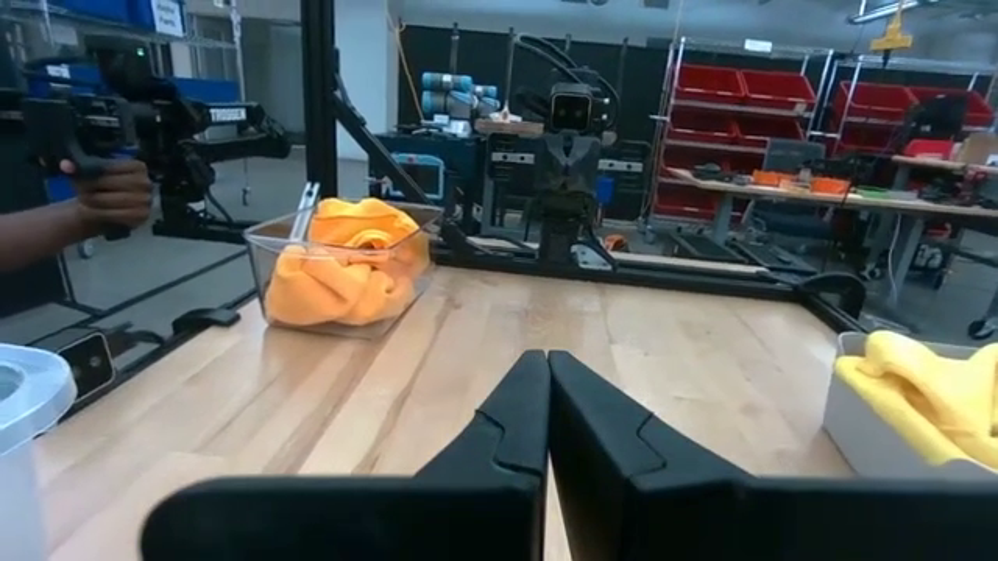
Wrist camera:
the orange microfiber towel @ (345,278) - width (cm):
17.5
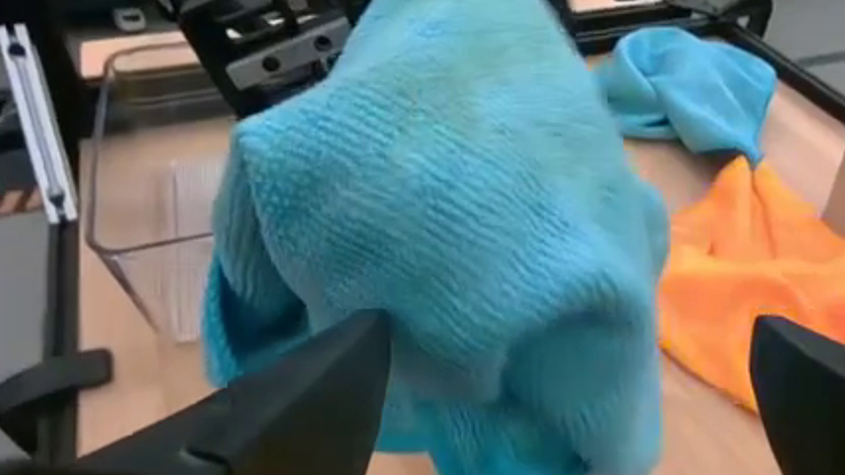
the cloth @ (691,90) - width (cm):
17.4
